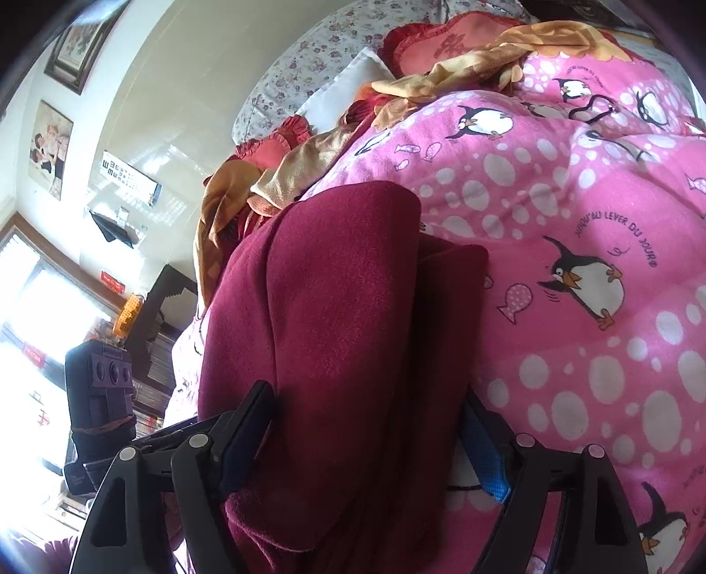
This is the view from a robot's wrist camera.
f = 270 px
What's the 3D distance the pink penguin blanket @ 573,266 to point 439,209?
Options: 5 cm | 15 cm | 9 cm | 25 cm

9 cm

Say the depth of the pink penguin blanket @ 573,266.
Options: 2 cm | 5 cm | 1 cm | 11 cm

11 cm

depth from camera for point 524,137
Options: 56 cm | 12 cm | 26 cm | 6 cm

12 cm

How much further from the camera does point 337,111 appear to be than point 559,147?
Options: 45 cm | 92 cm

45 cm

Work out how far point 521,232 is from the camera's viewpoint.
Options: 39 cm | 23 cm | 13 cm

13 cm

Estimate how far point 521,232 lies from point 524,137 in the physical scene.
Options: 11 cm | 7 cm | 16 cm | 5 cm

7 cm

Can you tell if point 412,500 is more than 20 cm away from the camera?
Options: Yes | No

No

